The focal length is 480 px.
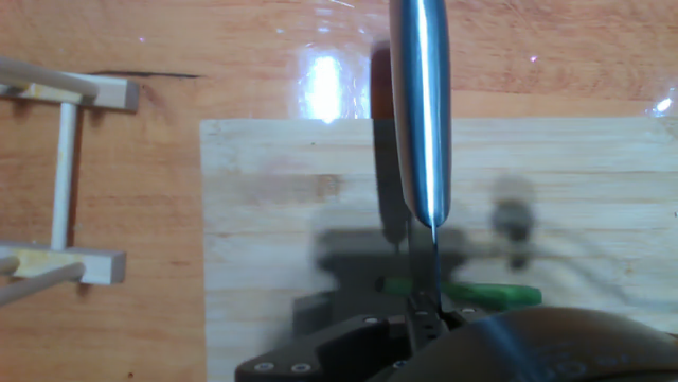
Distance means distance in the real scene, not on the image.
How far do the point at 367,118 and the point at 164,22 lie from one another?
149 mm

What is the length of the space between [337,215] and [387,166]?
4.6cm

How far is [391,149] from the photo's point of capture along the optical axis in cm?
31.2

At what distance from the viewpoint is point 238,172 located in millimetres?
310

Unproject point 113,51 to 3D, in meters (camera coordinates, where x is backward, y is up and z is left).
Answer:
(-0.321, 0.094, 0.155)

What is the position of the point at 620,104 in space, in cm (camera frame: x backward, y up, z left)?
(-32.8, 6.0, -18.7)

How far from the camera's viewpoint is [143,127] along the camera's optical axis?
32.4 cm

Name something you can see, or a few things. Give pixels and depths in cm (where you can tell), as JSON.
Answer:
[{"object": "stalk", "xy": [482, 291], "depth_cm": 31.3}, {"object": "blade", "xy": [425, 265]}]

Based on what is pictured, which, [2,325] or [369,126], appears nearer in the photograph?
[369,126]

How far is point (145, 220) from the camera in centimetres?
32.8

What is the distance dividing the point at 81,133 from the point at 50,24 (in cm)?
7.4

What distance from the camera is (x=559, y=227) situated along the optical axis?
0.32 metres

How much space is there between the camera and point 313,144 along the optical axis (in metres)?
0.31

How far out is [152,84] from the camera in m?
0.32

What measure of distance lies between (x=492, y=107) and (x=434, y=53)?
0.17 m

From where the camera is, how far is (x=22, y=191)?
0.33m
